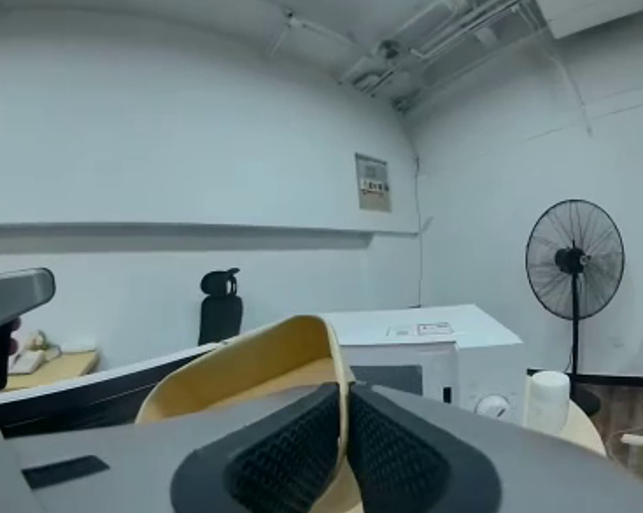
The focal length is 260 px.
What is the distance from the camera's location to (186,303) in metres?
1.74

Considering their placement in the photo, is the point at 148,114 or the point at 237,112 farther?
the point at 237,112

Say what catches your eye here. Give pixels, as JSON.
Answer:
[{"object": "white cup", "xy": [551, 400]}]

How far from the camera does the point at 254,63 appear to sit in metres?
1.93

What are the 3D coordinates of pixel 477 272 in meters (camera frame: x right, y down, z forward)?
(1.585, 0.173, 2.426)

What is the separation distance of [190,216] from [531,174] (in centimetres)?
281.2

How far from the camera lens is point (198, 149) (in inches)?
66.67

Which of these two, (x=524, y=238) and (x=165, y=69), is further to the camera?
(x=524, y=238)

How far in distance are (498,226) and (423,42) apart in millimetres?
1955

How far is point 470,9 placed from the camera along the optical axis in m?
1.54

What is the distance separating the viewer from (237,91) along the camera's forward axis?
184.6cm

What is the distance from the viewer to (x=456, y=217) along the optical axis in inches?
102.21

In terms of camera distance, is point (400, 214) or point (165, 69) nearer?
point (165, 69)

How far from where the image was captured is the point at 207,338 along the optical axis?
1669 millimetres

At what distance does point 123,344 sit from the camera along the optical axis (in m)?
1.49

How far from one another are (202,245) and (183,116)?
3.040 ft

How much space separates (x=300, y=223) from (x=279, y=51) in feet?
5.35

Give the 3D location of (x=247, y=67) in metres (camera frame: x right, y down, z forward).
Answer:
(-0.644, -1.562, 1.892)
